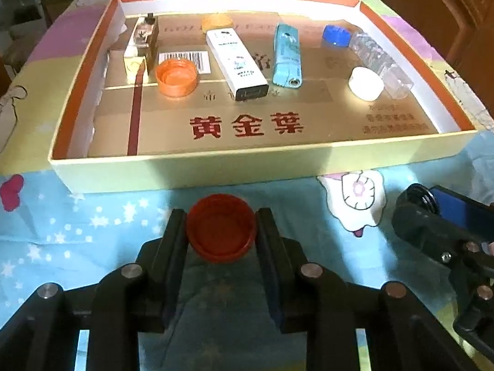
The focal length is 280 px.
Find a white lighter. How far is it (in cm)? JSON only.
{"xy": [238, 64], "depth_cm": 20.4}
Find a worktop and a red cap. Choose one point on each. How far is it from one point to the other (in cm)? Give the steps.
Worktop: pixel (88, 227), depth: about 13.3 cm
Red cap: pixel (221, 227), depth: about 11.8 cm
Difference across the image: about 7.1 cm
Depth difference = 13.3 - 11.8 = 1.5 cm
Distance = sqrt(difference across the image^2 + depth difference^2) = sqrt(7.1^2 + 1.5^2) = 7.3 cm
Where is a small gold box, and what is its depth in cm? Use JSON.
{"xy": [141, 48], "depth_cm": 20.1}
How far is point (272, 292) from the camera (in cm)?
7.8
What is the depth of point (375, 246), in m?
0.135
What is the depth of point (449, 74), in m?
0.274
